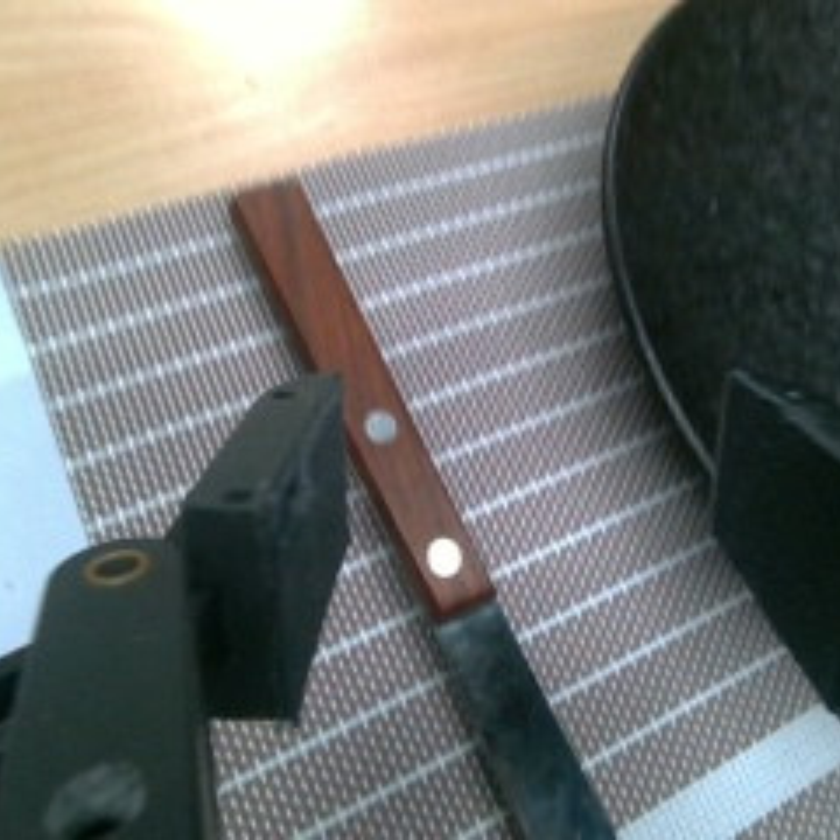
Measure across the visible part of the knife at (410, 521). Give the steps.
Real span: about 1.2 cm
Edge pixels: (388, 532), (448, 504)
Span in pixels = sqrt((448 - 388)^2 + (532 - 504)^2) = 66 px
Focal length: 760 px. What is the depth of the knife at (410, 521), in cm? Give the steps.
Distance from the camera = focal length * real span / span in pixels = 760 * 1.2 / 66 = 13.8 cm
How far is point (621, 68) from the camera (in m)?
0.237
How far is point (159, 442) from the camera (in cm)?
14.7
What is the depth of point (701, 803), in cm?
14.1
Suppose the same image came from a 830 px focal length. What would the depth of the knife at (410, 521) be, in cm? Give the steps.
Distance from the camera = focal length * real span / span in pixels = 830 * 1.2 / 66 = 15.1 cm
